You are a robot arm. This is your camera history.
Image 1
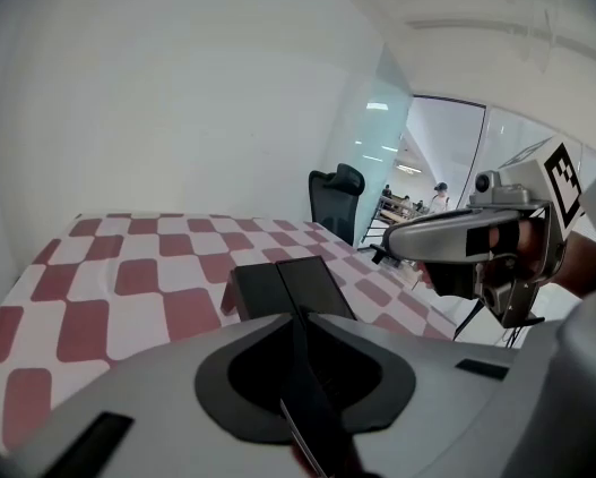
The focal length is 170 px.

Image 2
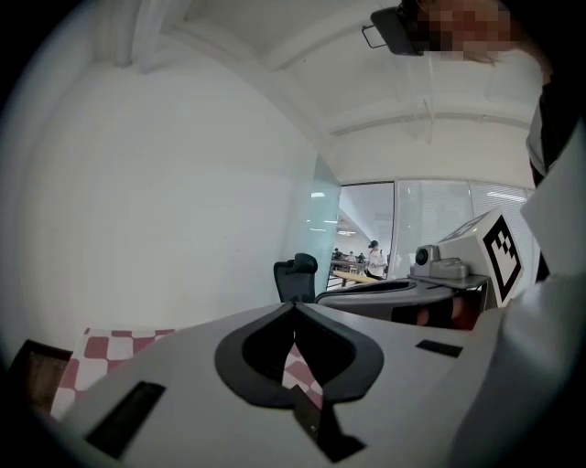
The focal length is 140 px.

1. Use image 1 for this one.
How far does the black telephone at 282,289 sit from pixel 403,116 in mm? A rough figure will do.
The actual distance between pixel 403,116 and the black telephone at 282,289 is close to 2391 mm.
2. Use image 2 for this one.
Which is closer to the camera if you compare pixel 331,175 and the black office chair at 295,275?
Of pixel 331,175 and the black office chair at 295,275, the camera is closer to the black office chair at 295,275.
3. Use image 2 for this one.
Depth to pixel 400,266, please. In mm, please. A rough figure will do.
In camera coordinates, pixel 400,266 has a depth of 1611 mm.
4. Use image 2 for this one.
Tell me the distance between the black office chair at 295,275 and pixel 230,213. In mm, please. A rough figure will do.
distance from the black office chair at 295,275 to pixel 230,213 is roughly 726 mm
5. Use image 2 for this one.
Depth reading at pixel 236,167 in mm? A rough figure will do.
The z-distance from the camera to pixel 236,167 is 991 mm.
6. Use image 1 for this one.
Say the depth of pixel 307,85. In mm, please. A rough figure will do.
Pixel 307,85 lies at roughly 911 mm from the camera.
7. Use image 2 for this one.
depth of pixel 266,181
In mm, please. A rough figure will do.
The depth of pixel 266,181 is 1216 mm.
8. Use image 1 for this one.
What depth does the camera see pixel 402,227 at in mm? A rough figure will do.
Pixel 402,227 appears at a camera distance of 124 mm.
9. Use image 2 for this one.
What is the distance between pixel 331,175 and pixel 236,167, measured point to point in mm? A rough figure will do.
The estimated distance from pixel 236,167 to pixel 331,175 is 1528 mm.
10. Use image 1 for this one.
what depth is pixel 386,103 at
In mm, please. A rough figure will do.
The camera is separated from pixel 386,103 by 1332 mm.
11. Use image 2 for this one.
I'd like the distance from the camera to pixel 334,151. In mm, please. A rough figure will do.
Pixel 334,151 has a depth from the camera of 2335 mm.
